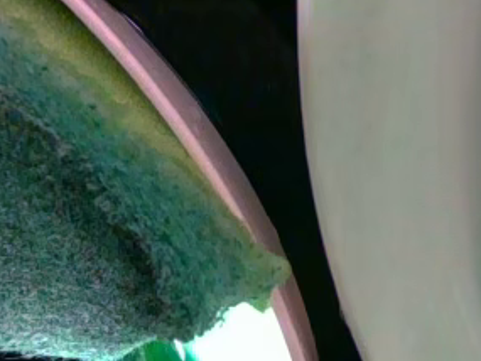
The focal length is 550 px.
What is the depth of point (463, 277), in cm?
6.6
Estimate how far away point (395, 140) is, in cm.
5.8
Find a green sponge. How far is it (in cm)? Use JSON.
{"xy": [71, 250], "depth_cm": 5.8}
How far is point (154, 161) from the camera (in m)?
0.057
